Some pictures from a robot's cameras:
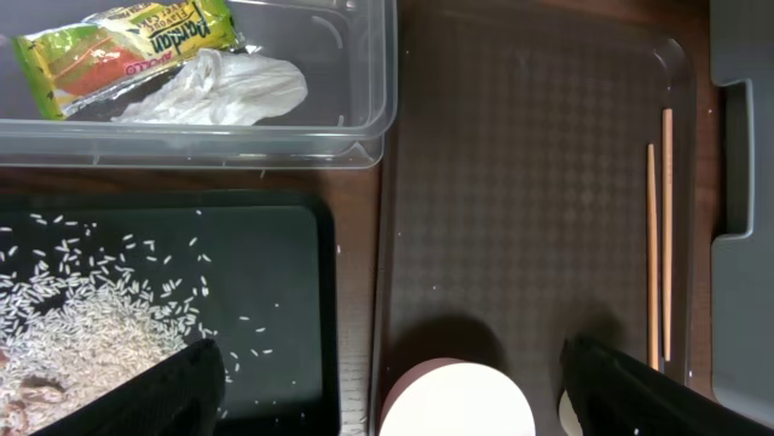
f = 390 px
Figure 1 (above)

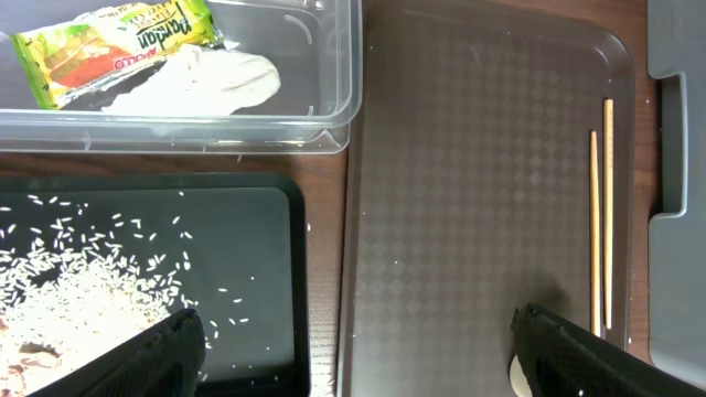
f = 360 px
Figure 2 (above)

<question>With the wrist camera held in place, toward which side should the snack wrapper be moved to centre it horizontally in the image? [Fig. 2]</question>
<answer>right</answer>
